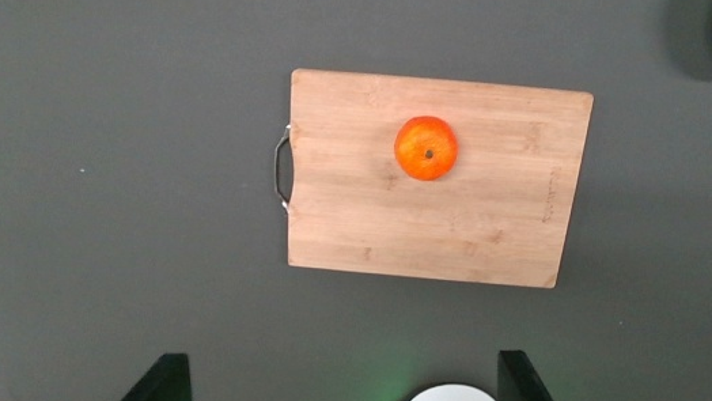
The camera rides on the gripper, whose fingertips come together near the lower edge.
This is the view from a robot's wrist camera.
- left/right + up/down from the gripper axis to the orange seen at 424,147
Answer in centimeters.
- Move 5.6 cm right and 6.9 cm up.
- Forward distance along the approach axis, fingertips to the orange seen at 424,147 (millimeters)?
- Estimated 380 mm.
